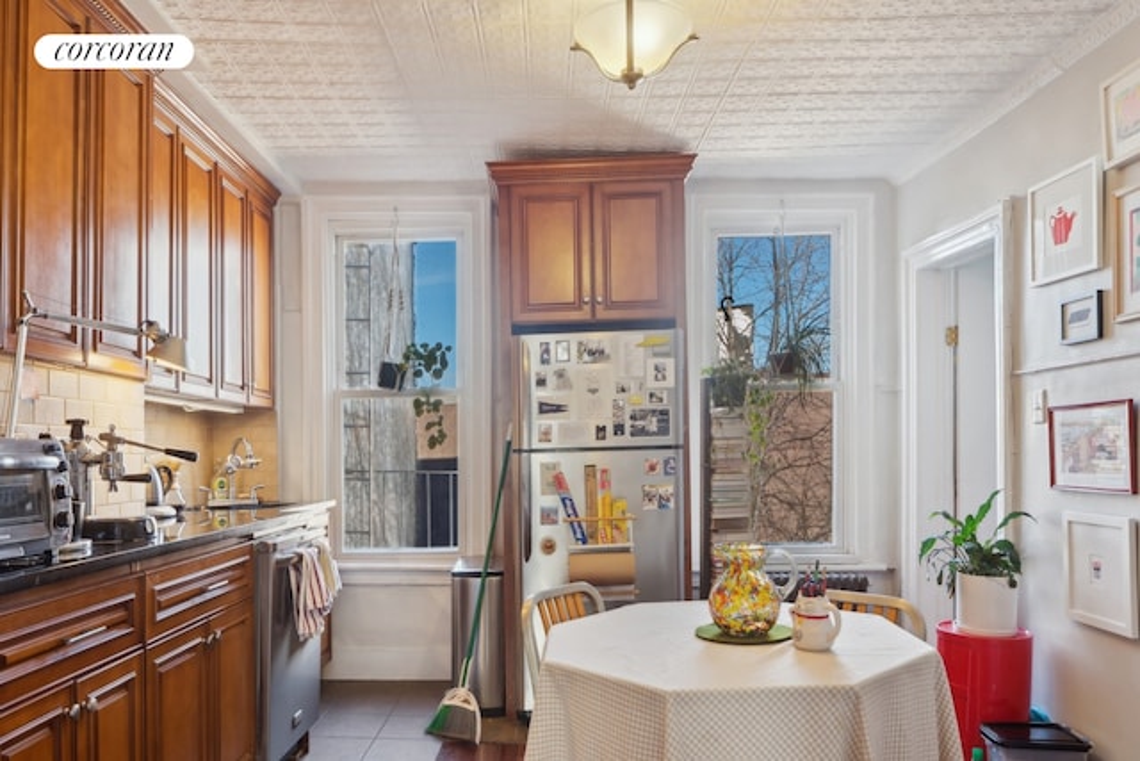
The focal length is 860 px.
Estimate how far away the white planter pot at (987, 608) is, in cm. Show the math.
Edge pixels: (955, 604), (1018, 604)
True size ≈ 22.4 cm
Size in pixels = 1018 - 955 = 63 px
Distance = focal length · true size / size in pixels = 860 · 22.4 / 63 = 305.8 cm
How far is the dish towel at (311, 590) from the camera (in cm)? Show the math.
Edge pixels: (307, 545), (318, 635)
True size ≈ 35.4 cm
Size in pixels = √((318 - 307)² + (635 - 545)²) = 91 px
Distance = focal length · true size / size in pixels = 860 · 35.4 / 91 = 334.5 cm
